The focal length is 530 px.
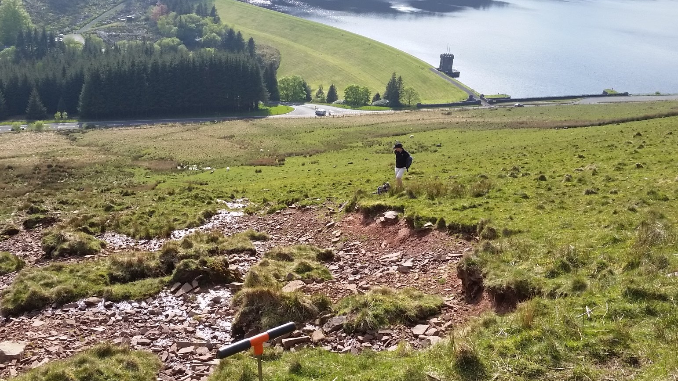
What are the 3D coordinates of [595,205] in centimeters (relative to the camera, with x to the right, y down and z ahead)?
(829, 49, 1754)

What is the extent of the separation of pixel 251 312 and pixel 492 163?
2180cm

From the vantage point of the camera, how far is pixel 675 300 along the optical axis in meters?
9.77

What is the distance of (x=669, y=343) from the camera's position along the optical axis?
8587mm

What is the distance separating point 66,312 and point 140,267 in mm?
2765

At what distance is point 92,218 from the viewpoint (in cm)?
2444

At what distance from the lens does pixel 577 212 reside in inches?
674

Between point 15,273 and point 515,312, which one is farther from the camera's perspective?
point 15,273

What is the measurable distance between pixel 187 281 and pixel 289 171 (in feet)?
82.4

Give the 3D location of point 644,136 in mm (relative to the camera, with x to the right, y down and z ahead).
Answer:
(18573, -3289, 33299)

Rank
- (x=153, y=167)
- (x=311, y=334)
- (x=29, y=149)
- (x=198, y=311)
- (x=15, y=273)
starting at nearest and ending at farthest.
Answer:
(x=311, y=334)
(x=198, y=311)
(x=15, y=273)
(x=153, y=167)
(x=29, y=149)

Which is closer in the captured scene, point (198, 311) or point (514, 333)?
point (514, 333)

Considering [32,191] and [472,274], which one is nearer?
[472,274]

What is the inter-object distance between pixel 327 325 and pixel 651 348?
20.5 ft

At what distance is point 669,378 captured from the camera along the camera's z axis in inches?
288

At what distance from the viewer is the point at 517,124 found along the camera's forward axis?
201 feet

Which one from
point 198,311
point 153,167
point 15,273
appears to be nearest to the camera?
point 198,311

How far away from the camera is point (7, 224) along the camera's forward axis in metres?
24.7

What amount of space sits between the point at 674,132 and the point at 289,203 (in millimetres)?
24103

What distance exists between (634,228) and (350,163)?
91.4 feet

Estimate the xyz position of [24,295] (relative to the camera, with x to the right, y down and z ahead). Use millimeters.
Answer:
(-8971, 2988, 14697)

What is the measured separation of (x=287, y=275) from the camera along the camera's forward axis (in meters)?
15.1

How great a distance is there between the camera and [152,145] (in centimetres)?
6214
